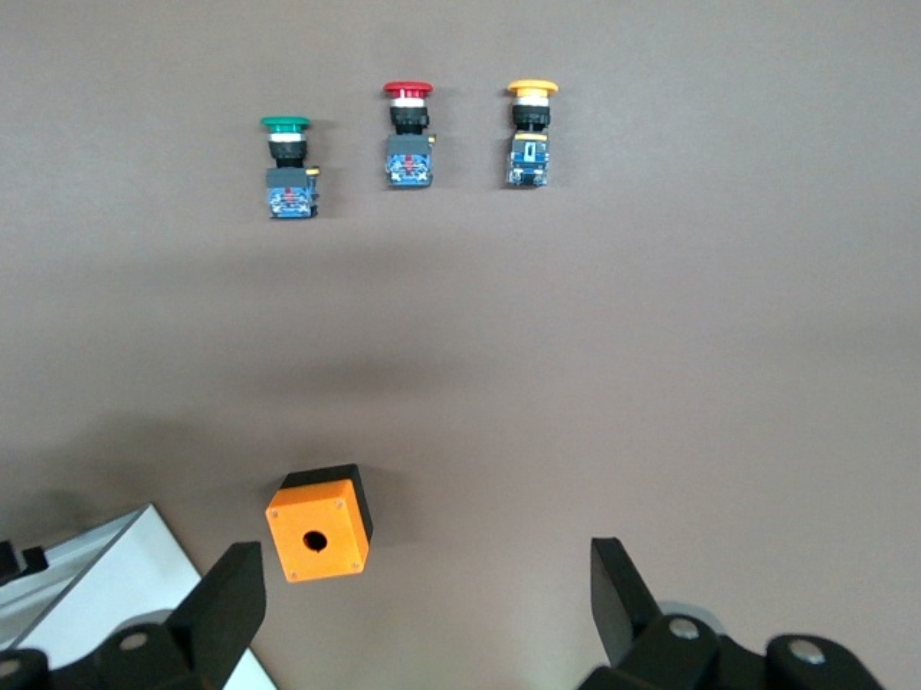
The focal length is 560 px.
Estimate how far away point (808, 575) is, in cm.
57.4
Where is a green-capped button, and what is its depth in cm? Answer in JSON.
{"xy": [288, 164], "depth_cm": 43.9}
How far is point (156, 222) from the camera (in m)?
0.474
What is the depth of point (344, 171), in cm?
46.3
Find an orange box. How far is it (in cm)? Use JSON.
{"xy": [318, 522], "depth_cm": 48.6}
